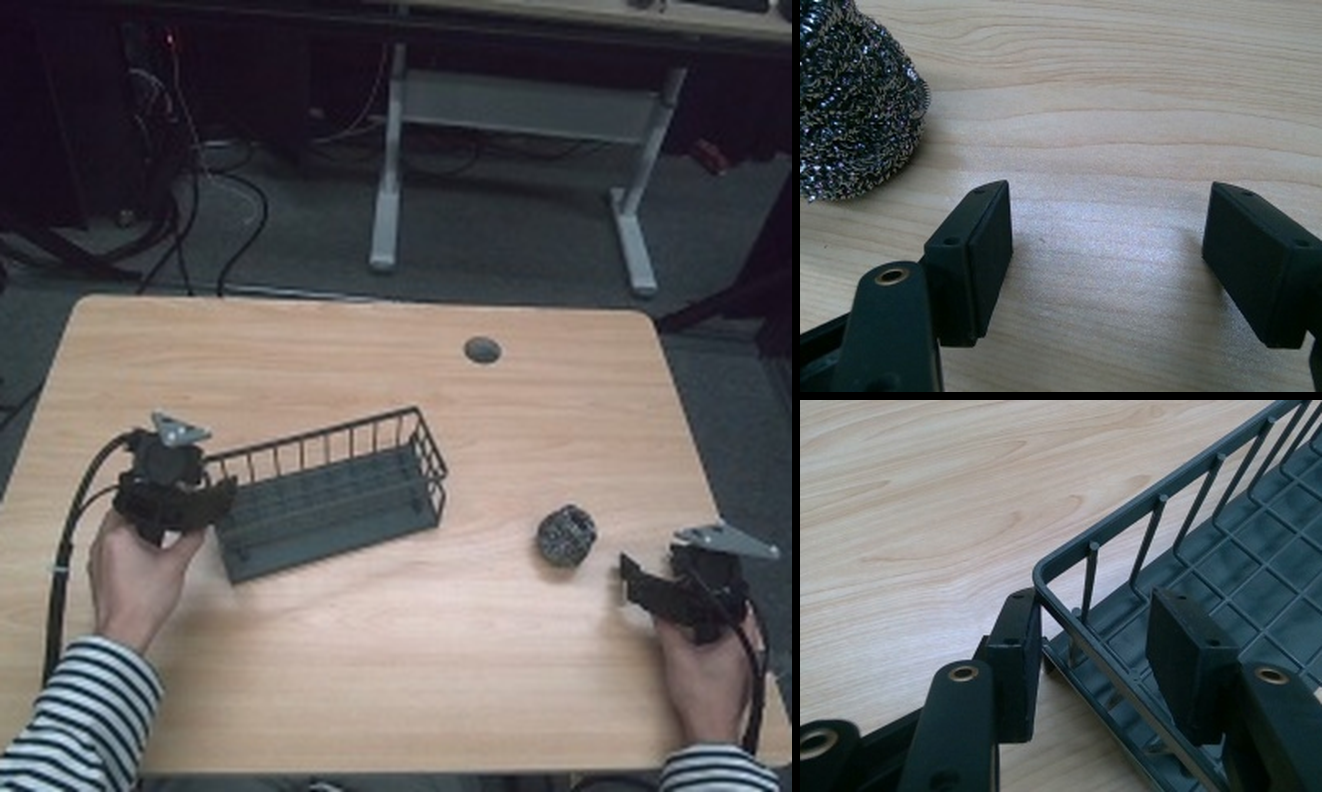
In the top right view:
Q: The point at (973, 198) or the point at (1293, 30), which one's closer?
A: The point at (973, 198) is closer to the camera.
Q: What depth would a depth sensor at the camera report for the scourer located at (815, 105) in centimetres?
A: It's roughly 8.6 cm from the lens.
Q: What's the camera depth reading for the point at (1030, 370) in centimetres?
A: Roughly 9.5 cm from the viewpoint.
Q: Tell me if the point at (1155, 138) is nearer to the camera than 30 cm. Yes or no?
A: yes
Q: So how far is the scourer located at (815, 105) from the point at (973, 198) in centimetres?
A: Around 4.3 cm, point to point.
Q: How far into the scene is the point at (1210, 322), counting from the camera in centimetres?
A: Roughly 9.8 cm from the viewpoint.
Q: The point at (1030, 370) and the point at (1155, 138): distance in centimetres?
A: 8.7 cm or so.
